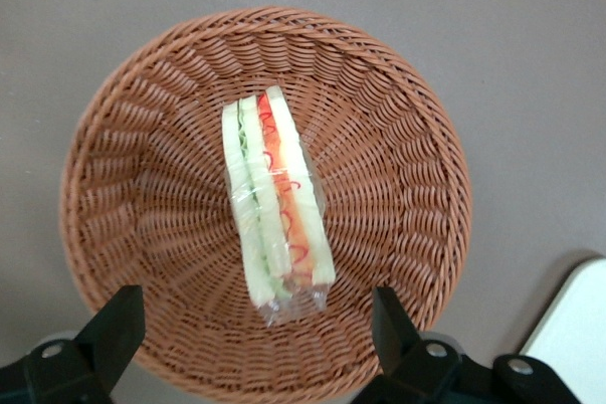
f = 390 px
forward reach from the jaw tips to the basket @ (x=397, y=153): 15.3cm
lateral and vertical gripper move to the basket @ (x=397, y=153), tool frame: 9.8cm right; 3.9cm up
